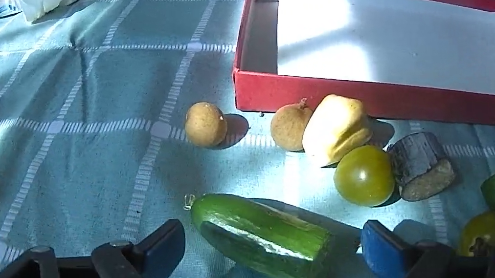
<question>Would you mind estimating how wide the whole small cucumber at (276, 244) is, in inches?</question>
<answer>1.2 inches</answer>
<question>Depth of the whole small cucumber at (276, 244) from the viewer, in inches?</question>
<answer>6.1 inches</answer>
